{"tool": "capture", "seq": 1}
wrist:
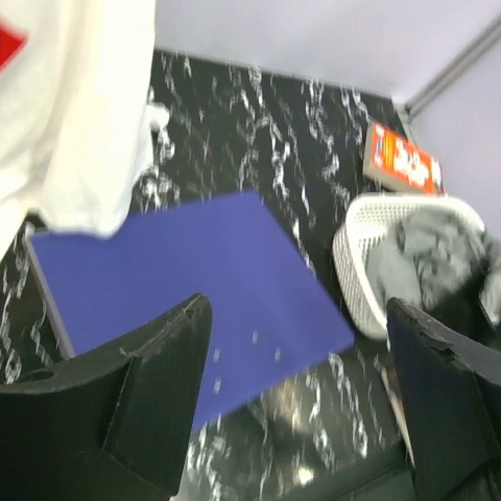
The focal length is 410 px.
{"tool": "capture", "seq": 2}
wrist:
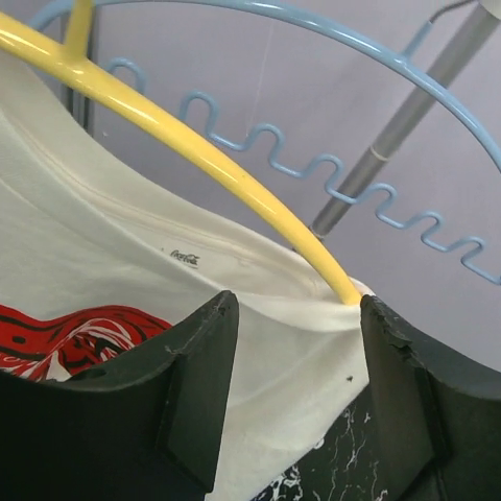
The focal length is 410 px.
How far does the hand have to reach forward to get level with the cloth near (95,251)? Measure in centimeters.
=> ~2.1 centimetres
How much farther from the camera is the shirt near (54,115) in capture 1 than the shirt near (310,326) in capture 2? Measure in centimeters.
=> 13.7 centimetres
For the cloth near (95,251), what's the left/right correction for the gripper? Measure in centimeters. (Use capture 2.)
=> left 8.1 centimetres
